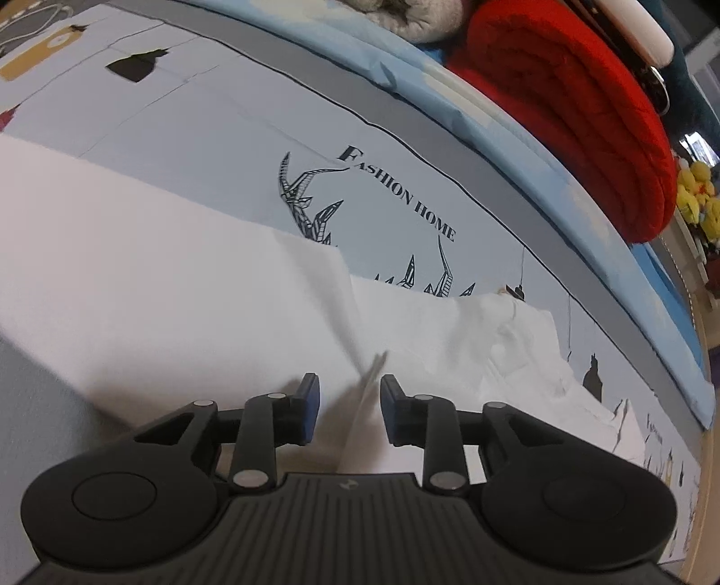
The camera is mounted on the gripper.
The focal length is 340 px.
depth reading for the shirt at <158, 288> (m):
0.174
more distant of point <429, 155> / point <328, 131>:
point <429, 155>
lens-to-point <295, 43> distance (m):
0.329
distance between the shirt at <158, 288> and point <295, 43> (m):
0.359
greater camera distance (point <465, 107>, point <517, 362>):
point <465, 107>
